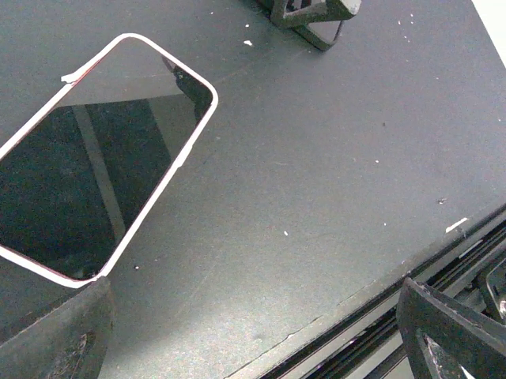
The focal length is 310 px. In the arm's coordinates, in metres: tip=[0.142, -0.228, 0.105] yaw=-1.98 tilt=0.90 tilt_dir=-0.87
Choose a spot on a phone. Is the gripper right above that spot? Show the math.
Phone: pixel (87, 167)
Going straight down, the gripper lands at: (172, 298)
Offset right in the picture: about -0.055 m
Offset up in the picture: about 0.067 m
Picture right, in the arm's axes = (cos(yaw), sin(yaw)) = (cos(-1.98), sin(-1.98)) = (-0.398, -0.917)
Picture up, in the arm's axes = (-sin(yaw), cos(yaw)) = (0.917, -0.398)
Move = offset right * picture right + offset up * picture up = -0.055 * (-0.398, -0.917) + 0.067 * (0.917, -0.398) = (0.083, 0.024) m
Target = tip + move = (0.142, -0.228) + (0.083, 0.024) = (0.225, -0.204) m
Length of the move = sqrt(0.083^2 + 0.024^2) = 0.086 m
Lined up (within 0.02 m)? 0.086 >= 0.02, so no
